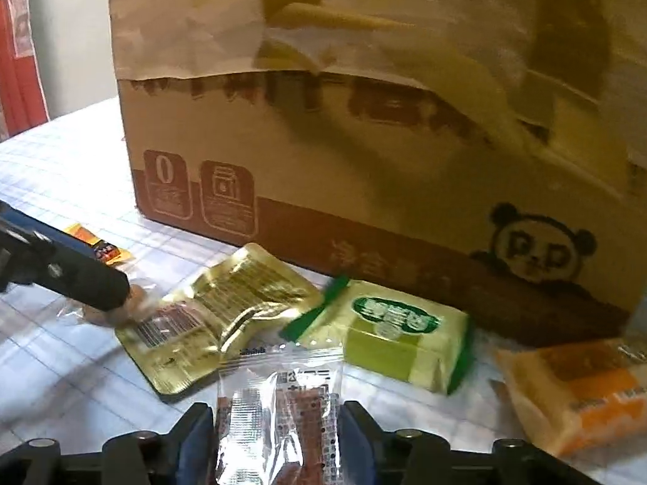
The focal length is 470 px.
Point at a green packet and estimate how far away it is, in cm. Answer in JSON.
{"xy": [407, 337], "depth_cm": 18.1}
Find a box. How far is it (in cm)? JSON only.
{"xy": [483, 137], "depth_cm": 15.7}
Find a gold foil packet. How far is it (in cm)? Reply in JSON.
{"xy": [201, 324], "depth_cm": 20.8}
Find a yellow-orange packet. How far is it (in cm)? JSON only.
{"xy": [584, 394], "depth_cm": 13.5}
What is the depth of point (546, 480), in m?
0.072
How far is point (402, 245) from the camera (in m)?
0.203
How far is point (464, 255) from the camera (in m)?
0.189
